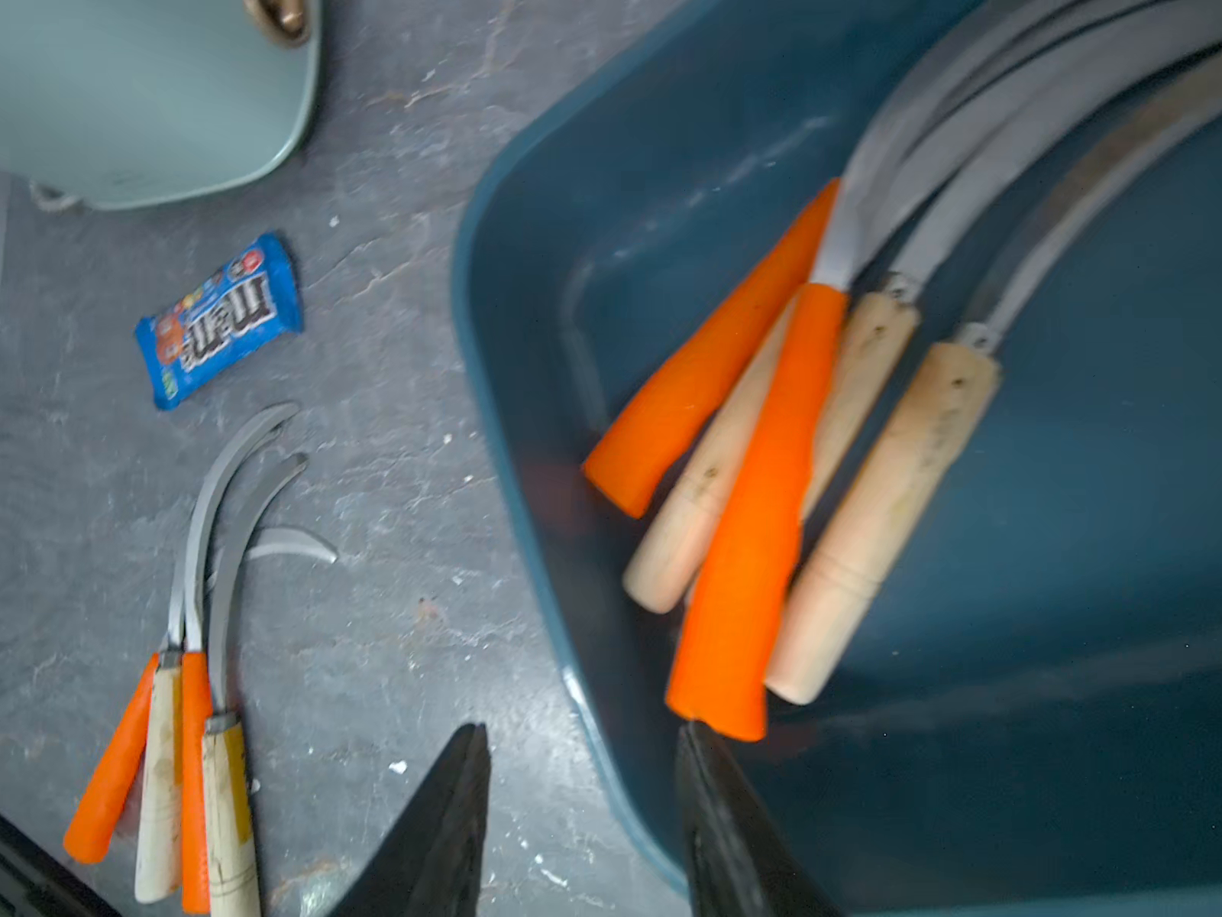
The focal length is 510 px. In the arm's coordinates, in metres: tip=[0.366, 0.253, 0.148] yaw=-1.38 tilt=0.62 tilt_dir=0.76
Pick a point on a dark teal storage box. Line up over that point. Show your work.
Dark teal storage box: pixel (1133, 557)
Spot straight below the gripper: (677, 631)
Error right in the picture ≈ 0.140 m
Error up in the picture ≈ 0.025 m
Picture right, in the arm's axes = (cos(yaw), sin(yaw)) = (cos(-1.38), sin(-1.38)) = (0.190, -0.982)
Picture up, in the arm's axes = (-sin(yaw), cos(yaw)) = (0.982, 0.190)
Move = error right × picture right + error up × picture up = 0.140 × (0.190, -0.982) + 0.025 × (0.982, 0.190) = (0.051, -0.133) m
New position = tip + move = (0.366, 0.253) + (0.051, -0.133) = (0.417, 0.120) m
Length of the move = √(0.051² + (-0.133)²) = 0.142 m
Already lined up (within 0.02 m)? 0.142 ≥ 0.02, so no
